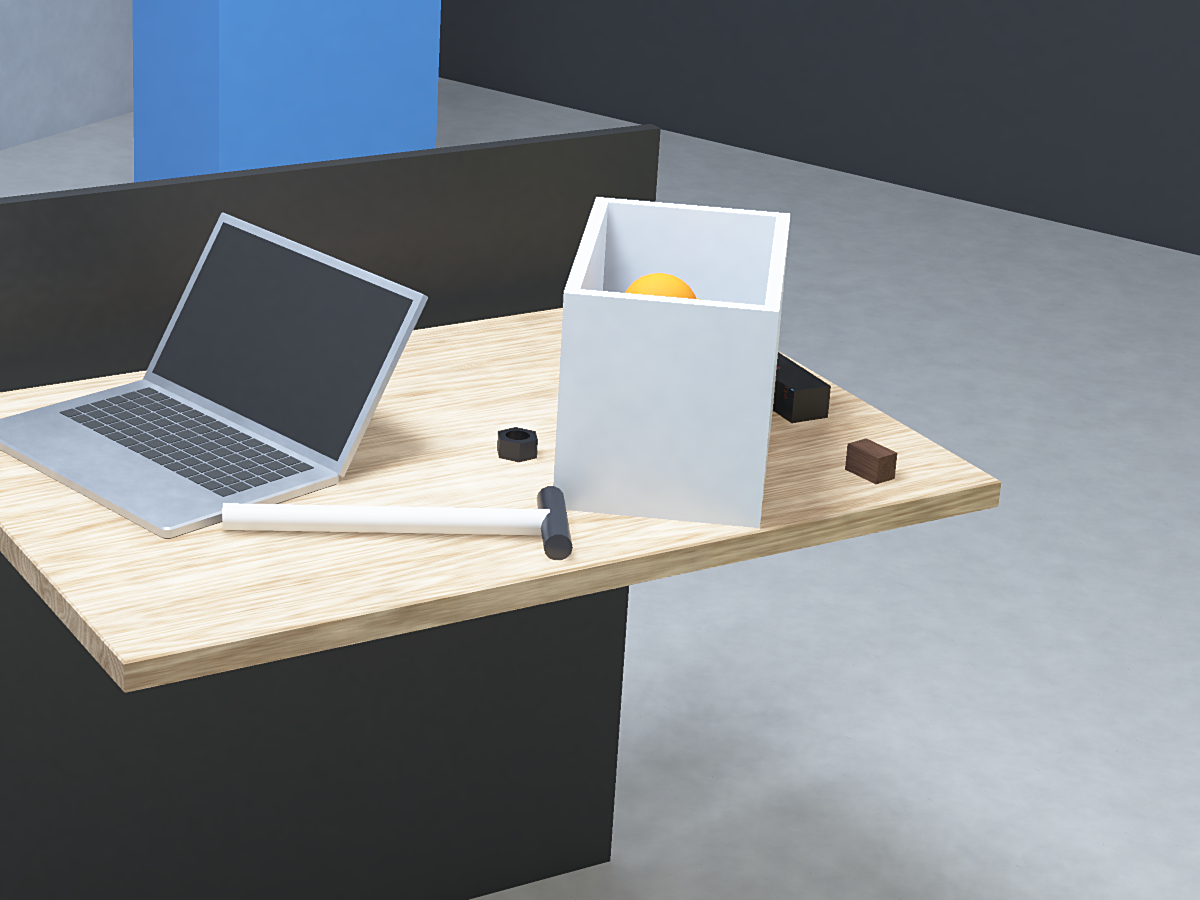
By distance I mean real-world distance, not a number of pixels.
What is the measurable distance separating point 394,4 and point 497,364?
222.6 centimetres

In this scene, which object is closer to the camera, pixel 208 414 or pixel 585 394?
pixel 585 394

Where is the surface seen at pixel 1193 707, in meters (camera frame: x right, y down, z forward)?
(0.897, 0.389, 4.063)

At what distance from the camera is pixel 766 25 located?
6531 millimetres

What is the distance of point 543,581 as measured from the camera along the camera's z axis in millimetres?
2446

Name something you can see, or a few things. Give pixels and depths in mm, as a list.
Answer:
- hammer [414, 520]: 2494 mm
- laptop [233, 389]: 2714 mm

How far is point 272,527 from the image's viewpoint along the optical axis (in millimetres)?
2485

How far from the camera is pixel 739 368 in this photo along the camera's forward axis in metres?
2.506

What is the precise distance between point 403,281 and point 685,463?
0.633 meters

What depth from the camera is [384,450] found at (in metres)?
2.687

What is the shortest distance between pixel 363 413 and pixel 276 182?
434mm

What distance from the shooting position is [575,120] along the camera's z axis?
6.818 meters

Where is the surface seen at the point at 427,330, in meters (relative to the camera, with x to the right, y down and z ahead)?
(-0.193, -0.134, 3.008)

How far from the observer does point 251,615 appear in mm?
2336

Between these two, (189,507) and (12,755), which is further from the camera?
(12,755)

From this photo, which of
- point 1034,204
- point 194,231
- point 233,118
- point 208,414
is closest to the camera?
point 208,414

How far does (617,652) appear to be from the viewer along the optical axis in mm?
3436

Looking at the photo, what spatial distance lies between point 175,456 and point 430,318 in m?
0.558
